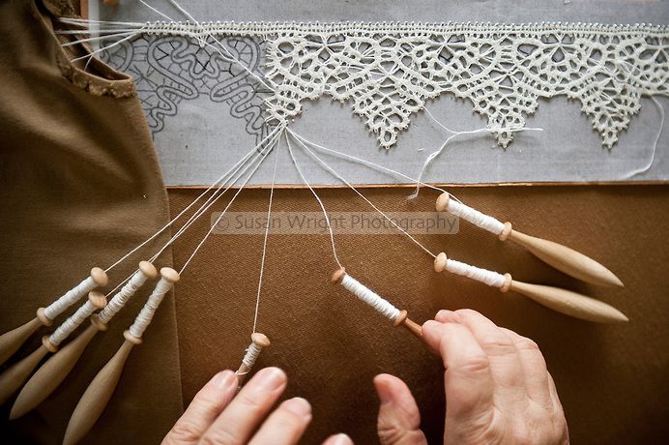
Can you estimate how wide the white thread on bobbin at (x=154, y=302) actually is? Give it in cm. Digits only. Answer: 0.6
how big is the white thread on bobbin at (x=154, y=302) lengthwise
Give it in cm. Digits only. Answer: 3.8
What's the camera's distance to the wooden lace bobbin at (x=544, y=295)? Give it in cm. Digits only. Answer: 30.4
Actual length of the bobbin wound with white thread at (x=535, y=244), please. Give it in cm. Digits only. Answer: 10.3
